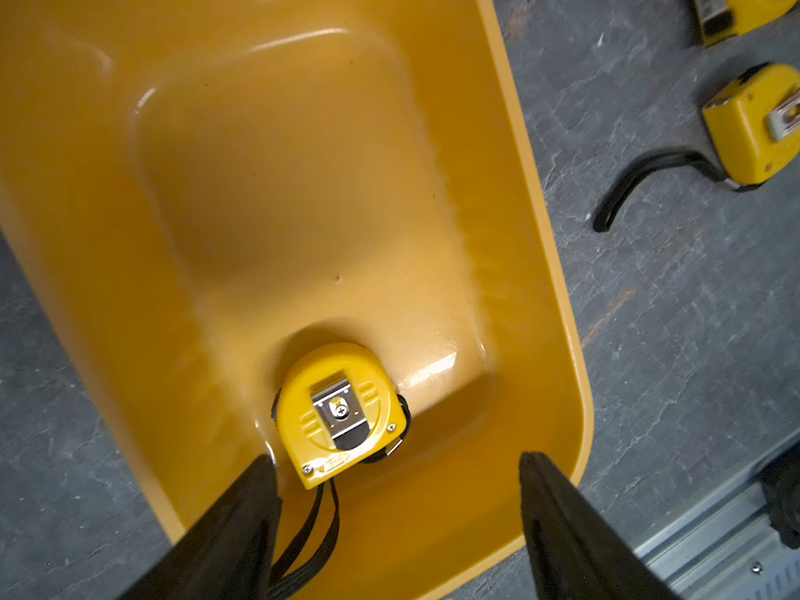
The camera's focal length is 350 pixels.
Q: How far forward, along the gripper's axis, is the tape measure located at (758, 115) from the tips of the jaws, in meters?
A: 0.165
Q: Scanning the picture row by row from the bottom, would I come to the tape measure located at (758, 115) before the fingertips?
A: no
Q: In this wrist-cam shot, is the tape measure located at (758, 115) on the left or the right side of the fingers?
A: right
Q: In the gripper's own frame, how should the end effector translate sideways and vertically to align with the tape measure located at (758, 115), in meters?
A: right by 0.218, then up by 0.076
